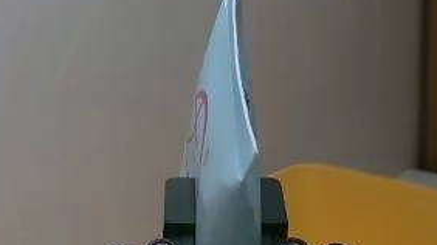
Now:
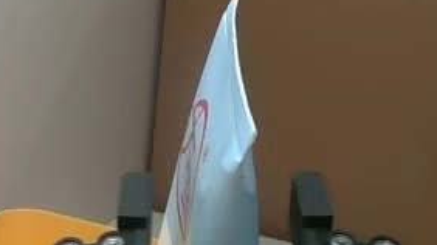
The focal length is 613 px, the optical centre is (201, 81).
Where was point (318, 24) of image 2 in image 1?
out of view
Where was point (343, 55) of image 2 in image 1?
out of view
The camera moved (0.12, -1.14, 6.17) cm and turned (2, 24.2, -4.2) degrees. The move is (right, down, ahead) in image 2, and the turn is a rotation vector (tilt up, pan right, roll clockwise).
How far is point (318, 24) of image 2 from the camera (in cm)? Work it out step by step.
Match in image 1: out of view, so can't triangulate
Depth ≈ 85.3 cm
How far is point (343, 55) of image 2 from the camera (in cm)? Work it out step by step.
Match in image 1: out of view, so can't triangulate
Depth ≈ 84.4 cm
